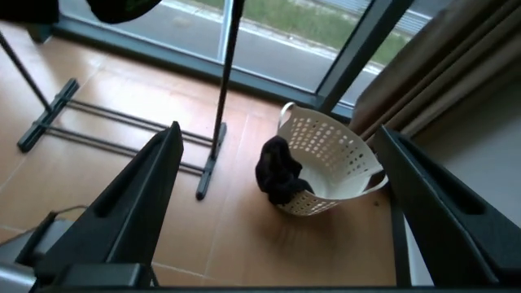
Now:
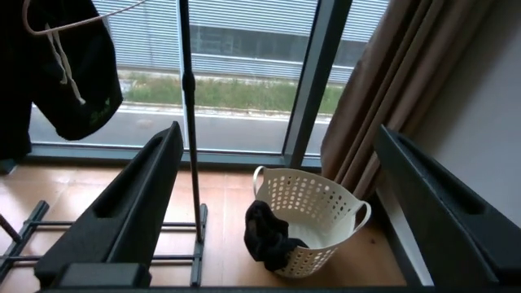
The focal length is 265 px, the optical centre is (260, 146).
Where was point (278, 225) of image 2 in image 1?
[291, 165]
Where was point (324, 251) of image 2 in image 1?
[328, 202]
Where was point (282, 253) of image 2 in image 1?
[288, 192]
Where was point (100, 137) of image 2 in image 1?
[134, 27]
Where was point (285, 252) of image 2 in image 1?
[291, 192]
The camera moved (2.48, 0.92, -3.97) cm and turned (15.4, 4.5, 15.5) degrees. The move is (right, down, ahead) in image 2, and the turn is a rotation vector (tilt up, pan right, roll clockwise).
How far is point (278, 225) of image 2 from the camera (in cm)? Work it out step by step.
Same point in image 1: (291, 165)
Lens distortion: small
With the camera's turn undone = (291, 165) rotated by (-15.4, -4.5, -15.5) degrees = (285, 232)
Disparity in x = 285 - 278 = 7 px, too small to triangulate
Depth by eye ≈ 98.6 cm
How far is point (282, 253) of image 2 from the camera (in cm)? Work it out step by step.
Same point in image 1: (288, 192)
Lens distortion: small
With the camera's turn undone = (288, 192) rotated by (-15.4, -4.5, -15.5) degrees = (291, 262)
Disparity in x = 291 - 282 = 9 px, too small to triangulate
Depth by eye ≈ 95.3 cm
